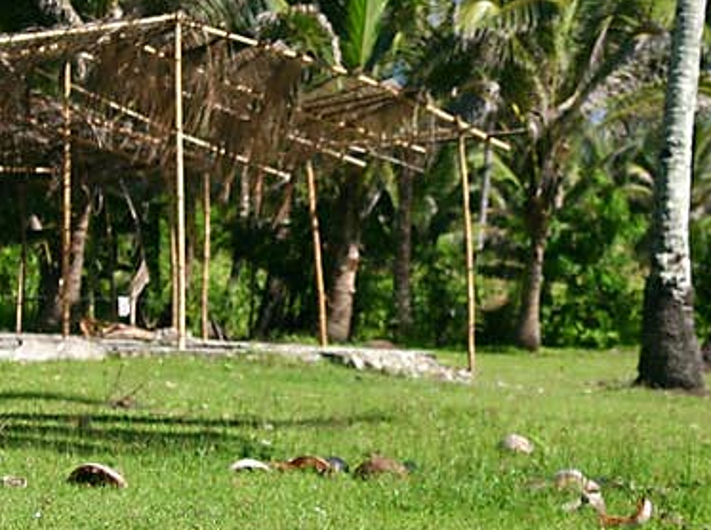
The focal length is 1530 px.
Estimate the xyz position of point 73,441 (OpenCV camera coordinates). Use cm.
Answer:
(-185, 116, 1024)

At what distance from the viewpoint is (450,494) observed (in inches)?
337

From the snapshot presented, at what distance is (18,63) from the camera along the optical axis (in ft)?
58.7

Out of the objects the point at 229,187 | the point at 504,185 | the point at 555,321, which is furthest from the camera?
the point at 504,185

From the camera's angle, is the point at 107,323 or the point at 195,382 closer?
the point at 195,382

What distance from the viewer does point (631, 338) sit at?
2917 cm

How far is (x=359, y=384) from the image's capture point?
1673 centimetres

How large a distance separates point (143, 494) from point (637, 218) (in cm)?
2266

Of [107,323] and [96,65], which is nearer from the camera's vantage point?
[96,65]

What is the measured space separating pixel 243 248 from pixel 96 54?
9.78m

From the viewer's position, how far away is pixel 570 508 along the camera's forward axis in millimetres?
8239

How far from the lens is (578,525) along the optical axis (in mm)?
7811

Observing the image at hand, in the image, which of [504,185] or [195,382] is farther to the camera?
[504,185]

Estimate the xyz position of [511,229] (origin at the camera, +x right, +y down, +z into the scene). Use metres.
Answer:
(3.12, -0.70, 30.41)

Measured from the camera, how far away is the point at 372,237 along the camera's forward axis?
29.5 m

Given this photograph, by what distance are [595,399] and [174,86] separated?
6035 millimetres

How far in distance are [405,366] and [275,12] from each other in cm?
788

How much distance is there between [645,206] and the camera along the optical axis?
39253 mm

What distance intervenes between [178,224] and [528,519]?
9.61 m

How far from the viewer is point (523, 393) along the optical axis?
16572 millimetres

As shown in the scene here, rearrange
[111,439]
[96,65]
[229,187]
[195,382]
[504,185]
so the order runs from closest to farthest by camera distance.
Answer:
1. [111,439]
2. [195,382]
3. [96,65]
4. [229,187]
5. [504,185]

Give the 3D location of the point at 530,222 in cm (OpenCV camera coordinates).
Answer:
(317, -77, 2753)

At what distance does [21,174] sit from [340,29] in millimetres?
5598
